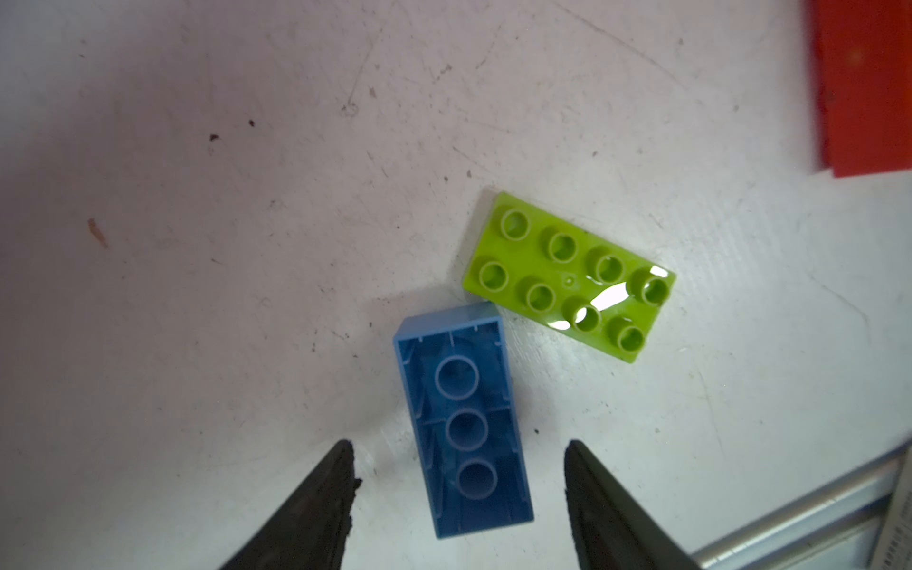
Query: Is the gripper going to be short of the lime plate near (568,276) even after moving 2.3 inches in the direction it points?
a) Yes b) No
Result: b)
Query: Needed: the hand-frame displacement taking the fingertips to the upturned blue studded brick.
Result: right 0.1 inches; up 0.1 inches; forward 0.3 inches
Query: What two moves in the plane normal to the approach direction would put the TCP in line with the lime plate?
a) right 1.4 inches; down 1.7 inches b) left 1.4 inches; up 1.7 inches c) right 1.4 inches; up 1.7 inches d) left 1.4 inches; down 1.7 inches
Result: c)
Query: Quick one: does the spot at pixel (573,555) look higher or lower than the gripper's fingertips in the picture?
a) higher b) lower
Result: b)
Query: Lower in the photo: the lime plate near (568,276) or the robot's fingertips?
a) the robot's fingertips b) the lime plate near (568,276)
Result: a)
